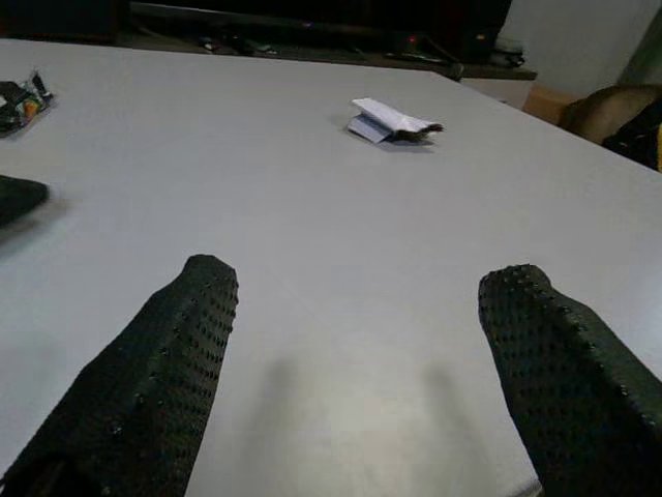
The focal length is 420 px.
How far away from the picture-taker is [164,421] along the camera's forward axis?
0.063 m

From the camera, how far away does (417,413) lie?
0.556 ft

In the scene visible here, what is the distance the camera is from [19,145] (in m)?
0.307

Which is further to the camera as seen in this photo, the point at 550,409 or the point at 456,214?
the point at 456,214

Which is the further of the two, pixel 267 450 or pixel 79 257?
pixel 79 257

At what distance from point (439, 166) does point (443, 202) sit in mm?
80

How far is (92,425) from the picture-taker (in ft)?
0.177

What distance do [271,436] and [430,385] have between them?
73 mm

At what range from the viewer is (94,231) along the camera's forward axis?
9.34 inches

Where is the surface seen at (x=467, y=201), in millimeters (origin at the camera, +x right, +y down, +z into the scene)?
(118, -37, 354)

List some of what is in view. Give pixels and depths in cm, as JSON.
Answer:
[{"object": "white paper scrap", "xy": [390, 121], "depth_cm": 43.4}]

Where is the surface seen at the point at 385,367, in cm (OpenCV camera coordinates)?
(2.6, 5.5, 18.8)

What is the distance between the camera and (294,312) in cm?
20.8

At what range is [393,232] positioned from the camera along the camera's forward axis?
29.1 cm

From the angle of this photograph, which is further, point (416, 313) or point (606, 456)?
point (416, 313)

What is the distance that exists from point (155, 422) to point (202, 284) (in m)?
0.029

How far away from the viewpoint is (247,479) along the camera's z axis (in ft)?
0.451

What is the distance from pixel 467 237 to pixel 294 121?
23.8 cm
